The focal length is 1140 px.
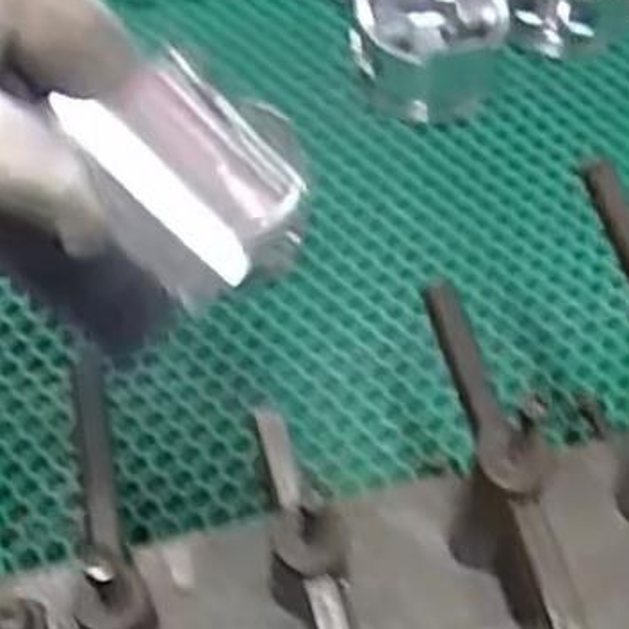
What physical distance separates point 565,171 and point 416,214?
0.290ft

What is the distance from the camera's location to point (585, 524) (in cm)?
37.8

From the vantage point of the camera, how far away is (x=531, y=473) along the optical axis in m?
0.326

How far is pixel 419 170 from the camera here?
2.038 ft

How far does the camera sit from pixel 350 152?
627 mm

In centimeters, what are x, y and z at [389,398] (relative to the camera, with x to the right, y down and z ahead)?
(3.5, 4.0, 53.7)

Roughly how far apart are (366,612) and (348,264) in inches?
9.79

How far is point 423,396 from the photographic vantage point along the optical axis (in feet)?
1.770

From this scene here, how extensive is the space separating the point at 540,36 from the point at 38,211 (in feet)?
1.529

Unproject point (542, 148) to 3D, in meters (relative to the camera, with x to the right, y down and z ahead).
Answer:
(0.125, -0.090, 0.633)

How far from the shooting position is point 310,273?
22.78 inches

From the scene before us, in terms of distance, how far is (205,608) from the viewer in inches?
14.13

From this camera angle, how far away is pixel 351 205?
60.2 cm

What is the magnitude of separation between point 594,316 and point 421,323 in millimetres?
88

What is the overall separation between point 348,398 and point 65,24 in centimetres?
28.9

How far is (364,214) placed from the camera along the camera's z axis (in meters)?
0.600

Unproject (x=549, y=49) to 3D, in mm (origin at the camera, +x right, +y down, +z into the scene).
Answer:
(134, -149, 662)

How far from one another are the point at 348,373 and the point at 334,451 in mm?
41
